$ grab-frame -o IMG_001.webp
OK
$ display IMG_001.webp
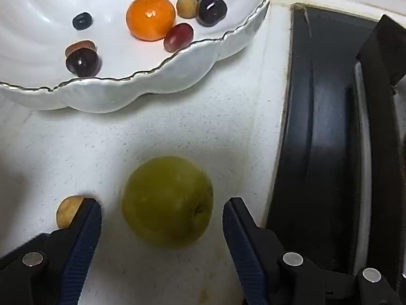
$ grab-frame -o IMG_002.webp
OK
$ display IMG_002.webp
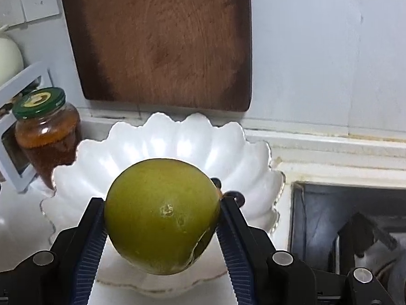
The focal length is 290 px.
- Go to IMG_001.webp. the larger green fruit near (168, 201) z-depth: 12 cm
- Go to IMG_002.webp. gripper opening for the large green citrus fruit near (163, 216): 4 cm
